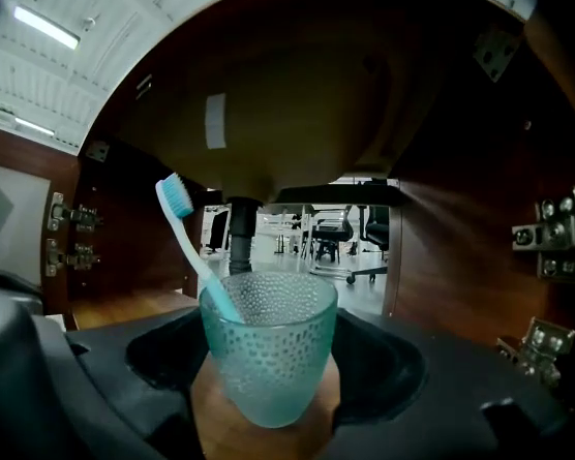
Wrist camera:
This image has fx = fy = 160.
- How much farther away does the dark drain pipe at (241,233) sit than pixel (221,340) (millimetres)? Tell me briefly.
- Roughly 153 millimetres.
- How much farther away does pixel (335,210) sit than pixel (162,287) (millimetres)? Tell me briefly.
- Roughly 1149 millimetres.
- How much farther away does pixel (304,195) sit than pixel (243,121) (millimetres)? Tell me briefly.
- Roughly 229 millimetres.
- How much farther away does pixel (314,234) sit than pixel (390,261) (millimetres)? Tell me briefly.
- Roughly 1202 millimetres.
- Distance between pixel (390,261) and the dark drain pipe at (241,233) please
(in millimetres) Answer in a sentence.
- My estimate is 327 millimetres.
